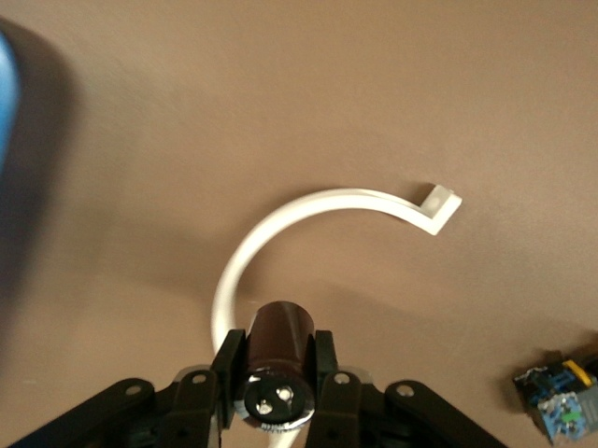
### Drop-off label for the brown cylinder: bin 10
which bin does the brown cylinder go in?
bin 10

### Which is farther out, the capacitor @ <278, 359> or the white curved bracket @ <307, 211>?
The white curved bracket

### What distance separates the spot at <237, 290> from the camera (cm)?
22.6cm

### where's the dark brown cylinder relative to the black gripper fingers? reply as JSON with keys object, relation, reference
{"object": "dark brown cylinder", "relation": "between", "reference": "black gripper fingers"}

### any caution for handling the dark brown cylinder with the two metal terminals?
Avoid touching or shorting the terminals.

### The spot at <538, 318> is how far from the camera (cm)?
23.6cm

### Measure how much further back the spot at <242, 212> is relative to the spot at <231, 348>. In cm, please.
7.3cm

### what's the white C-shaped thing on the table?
It's a thin curved bracket with a squared-off end.

